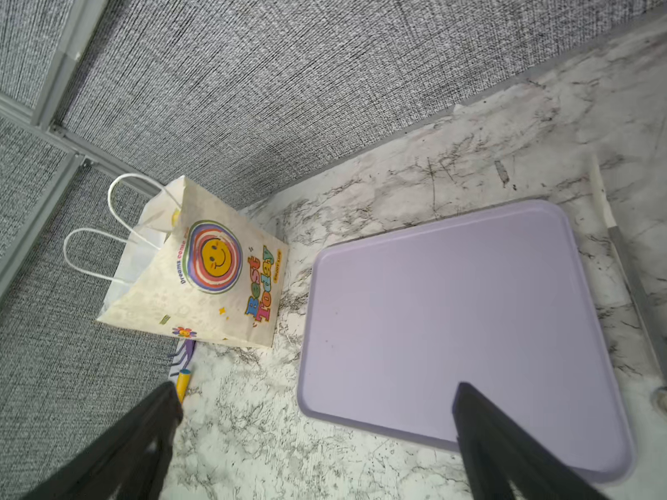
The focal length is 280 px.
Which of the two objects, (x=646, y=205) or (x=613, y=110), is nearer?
(x=646, y=205)

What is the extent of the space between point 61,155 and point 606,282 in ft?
3.346

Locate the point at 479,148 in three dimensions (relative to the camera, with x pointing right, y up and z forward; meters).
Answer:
(0.225, 0.149, 0.443)

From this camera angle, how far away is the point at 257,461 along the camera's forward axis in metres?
0.469

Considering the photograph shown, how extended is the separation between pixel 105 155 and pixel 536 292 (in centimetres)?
94.3

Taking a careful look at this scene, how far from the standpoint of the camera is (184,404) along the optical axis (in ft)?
2.119

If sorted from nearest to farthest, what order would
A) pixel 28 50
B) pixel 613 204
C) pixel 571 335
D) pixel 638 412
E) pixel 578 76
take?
pixel 638 412, pixel 571 335, pixel 613 204, pixel 578 76, pixel 28 50

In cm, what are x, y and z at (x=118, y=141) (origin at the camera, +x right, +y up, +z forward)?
(-53.3, 25.2, 65.6)

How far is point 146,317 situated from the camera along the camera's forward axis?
0.407 meters

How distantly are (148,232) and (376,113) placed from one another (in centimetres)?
46.6

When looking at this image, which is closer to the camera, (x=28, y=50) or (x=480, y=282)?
(x=480, y=282)

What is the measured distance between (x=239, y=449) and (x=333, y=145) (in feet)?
1.931

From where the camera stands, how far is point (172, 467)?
0.587 m

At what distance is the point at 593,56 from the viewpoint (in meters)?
0.393

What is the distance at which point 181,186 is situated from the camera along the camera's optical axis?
0.408 metres

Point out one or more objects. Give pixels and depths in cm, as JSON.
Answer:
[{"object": "lilac tray", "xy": [449, 324], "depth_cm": 37.4}]

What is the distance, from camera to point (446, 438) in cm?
33.3

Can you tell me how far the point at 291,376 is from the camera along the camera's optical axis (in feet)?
1.622
